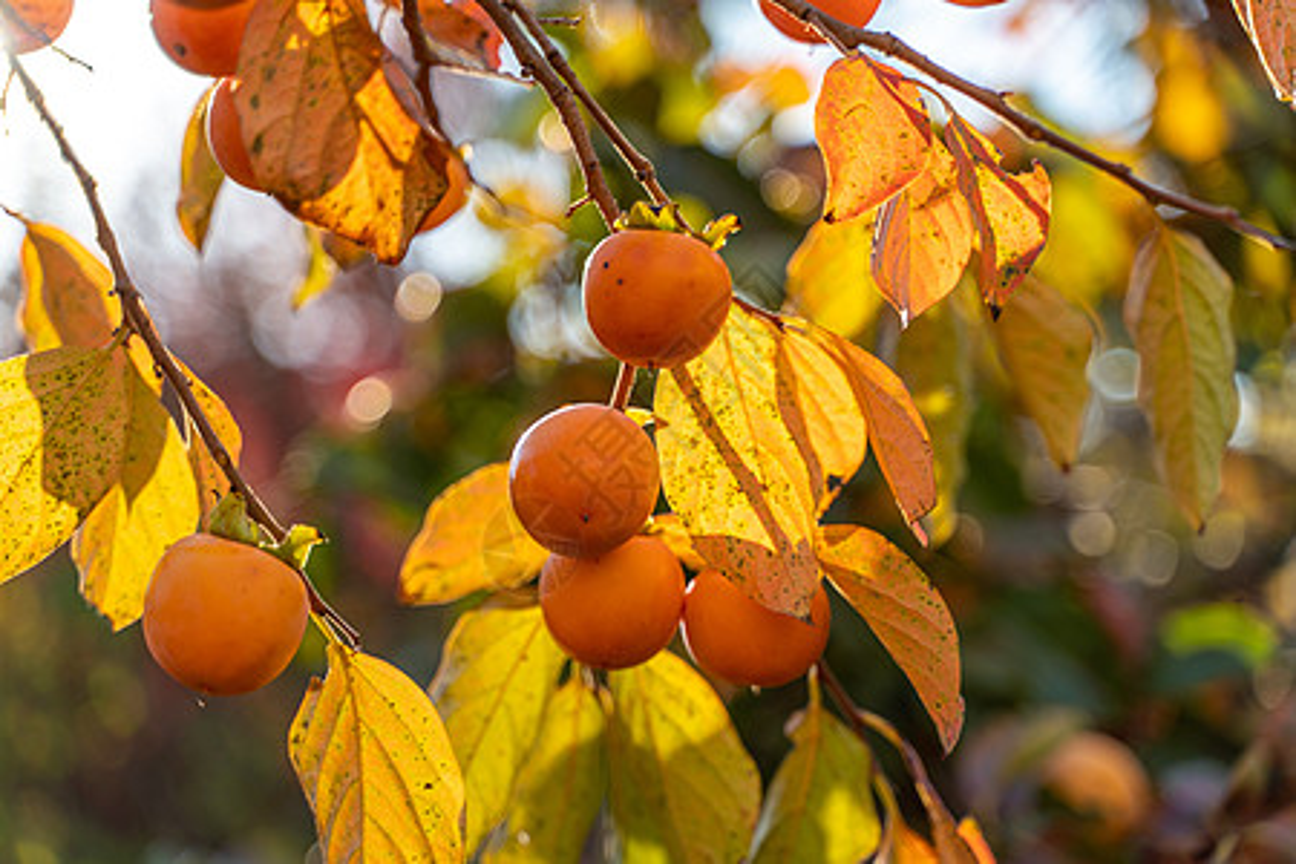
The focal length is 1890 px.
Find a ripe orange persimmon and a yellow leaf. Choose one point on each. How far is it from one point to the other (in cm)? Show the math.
Ripe orange persimmon: at (223, 614), depth: about 70.7 cm
Yellow leaf: at (738, 465), depth: about 75.4 cm
Gap in the image plane: about 20.3 cm
Depth gap = 75.4 - 70.7 = 4.7 cm
Straight-line distance = sqrt(gap in the image plane^2 + depth gap^2) = sqrt(20.3^2 + 4.7^2) = 20.8 cm
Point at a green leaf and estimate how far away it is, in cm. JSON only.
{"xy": [1185, 361], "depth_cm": 91.4}
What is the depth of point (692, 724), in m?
0.886
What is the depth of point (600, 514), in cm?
72.0
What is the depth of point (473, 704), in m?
0.880
